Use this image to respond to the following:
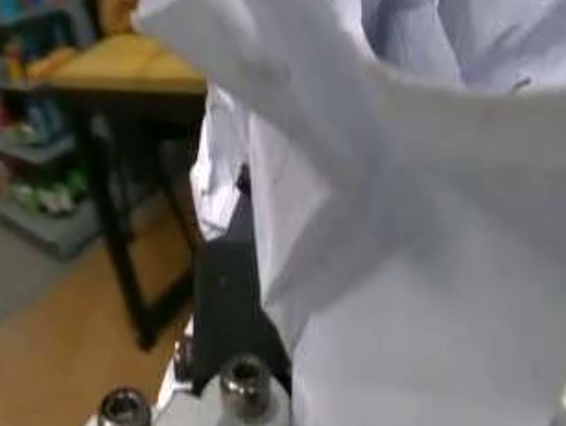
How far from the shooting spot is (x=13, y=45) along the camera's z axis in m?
2.467

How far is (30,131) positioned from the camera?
2.628 metres

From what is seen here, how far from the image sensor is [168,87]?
1258 mm

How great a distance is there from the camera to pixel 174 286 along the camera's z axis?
195.6 cm

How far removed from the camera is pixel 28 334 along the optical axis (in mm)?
2133

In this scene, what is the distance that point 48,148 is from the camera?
2.554 meters

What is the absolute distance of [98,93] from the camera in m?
1.468

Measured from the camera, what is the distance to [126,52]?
1.520 meters
